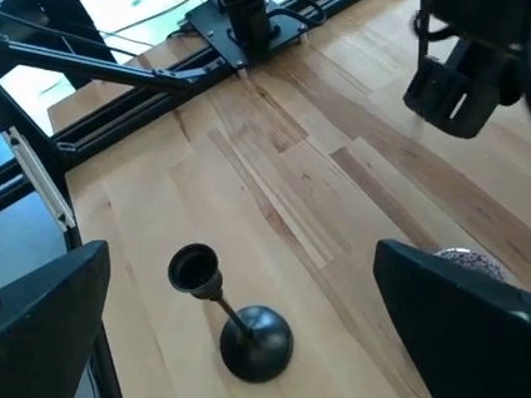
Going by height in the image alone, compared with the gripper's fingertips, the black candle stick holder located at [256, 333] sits lower.
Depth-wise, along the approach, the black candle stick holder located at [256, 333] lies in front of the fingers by 19.7 centimetres.
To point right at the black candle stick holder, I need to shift 2.8 centimetres right and 19.7 centimetres down.
